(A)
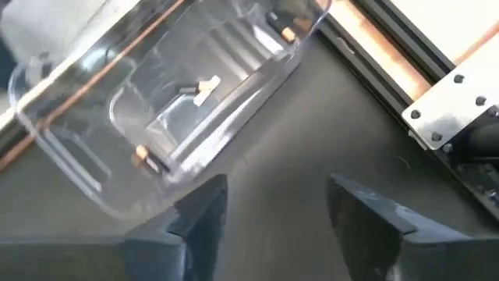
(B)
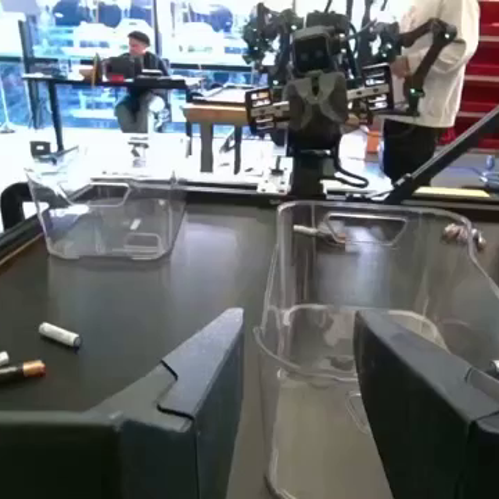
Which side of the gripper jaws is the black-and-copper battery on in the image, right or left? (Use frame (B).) left
